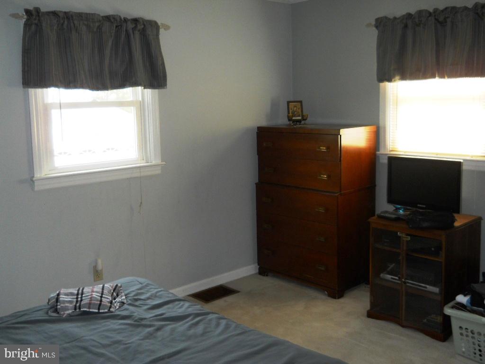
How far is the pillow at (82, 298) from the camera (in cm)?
255.6
